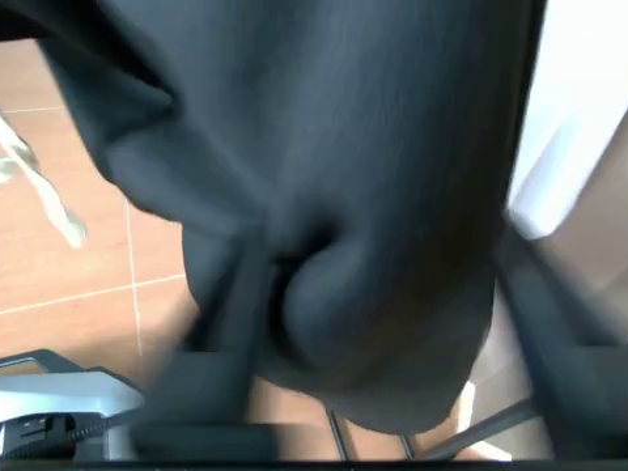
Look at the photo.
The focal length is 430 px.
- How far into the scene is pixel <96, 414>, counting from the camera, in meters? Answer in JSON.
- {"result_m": 0.834}
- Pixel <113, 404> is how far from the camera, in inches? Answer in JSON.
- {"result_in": 33.1}
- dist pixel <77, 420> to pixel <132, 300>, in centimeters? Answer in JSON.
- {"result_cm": 45.5}
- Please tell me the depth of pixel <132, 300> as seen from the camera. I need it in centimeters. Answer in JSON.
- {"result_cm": 124.4}
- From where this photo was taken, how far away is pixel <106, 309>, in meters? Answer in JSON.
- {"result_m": 1.217}
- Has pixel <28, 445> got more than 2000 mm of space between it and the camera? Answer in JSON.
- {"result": false}
